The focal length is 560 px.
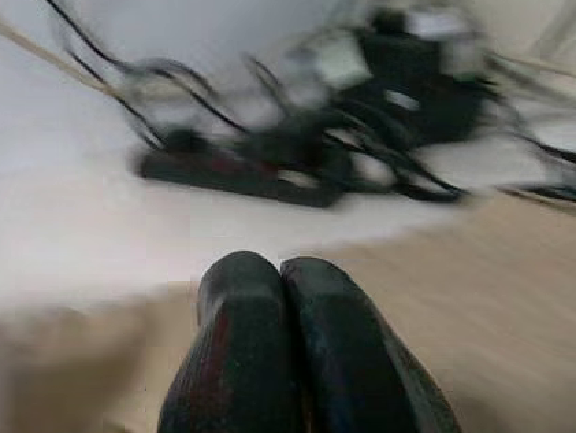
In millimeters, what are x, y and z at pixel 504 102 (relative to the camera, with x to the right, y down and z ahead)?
(201, -107, 540)

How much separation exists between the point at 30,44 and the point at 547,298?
542 mm

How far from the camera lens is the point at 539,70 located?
546mm

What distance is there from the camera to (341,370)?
0.06m

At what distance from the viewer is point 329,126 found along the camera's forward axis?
1.507 ft

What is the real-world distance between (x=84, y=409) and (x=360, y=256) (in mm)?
205

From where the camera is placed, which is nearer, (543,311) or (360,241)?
(543,311)

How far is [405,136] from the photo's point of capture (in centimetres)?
52.2

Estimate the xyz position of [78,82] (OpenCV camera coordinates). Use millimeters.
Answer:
(-235, -149, 600)

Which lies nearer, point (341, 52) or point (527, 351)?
point (527, 351)

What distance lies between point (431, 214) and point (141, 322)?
0.23m

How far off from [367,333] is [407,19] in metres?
0.54

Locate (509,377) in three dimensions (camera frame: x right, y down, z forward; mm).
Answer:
(101, 74, 260)

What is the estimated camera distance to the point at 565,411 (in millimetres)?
239

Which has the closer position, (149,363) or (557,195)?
(149,363)

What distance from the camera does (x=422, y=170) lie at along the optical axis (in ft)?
1.58

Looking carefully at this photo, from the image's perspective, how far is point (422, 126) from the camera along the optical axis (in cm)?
52.3

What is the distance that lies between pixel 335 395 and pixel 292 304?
0.065ft

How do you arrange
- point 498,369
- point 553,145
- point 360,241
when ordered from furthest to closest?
point 553,145 > point 360,241 > point 498,369

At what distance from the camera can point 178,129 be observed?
0.56m

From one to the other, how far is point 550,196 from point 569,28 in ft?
0.63

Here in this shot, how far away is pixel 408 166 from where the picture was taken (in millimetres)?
488

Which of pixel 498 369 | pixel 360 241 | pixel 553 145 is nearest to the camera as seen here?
pixel 498 369
